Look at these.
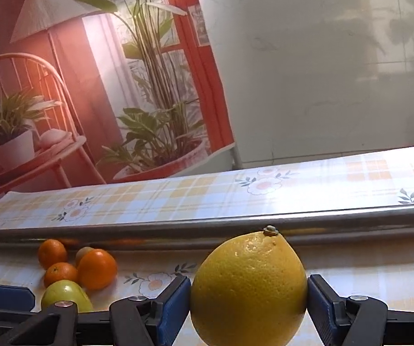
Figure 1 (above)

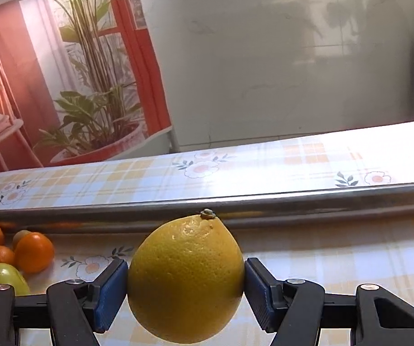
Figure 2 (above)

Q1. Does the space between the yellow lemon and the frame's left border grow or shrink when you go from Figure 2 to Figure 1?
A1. grow

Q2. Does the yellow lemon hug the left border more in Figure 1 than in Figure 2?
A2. no

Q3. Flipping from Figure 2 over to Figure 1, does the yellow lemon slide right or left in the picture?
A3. right

